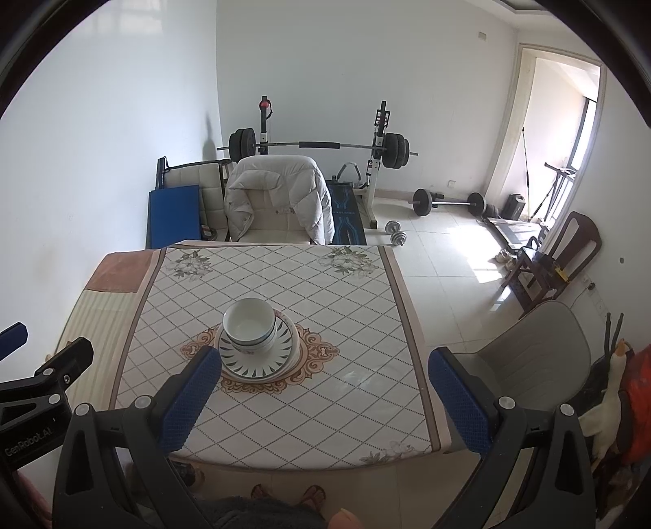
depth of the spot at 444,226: 7.6 feet
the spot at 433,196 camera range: 8.1 feet
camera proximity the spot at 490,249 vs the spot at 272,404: the spot at 272,404
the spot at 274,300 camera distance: 2.3 feet
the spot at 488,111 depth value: 5.8 feet
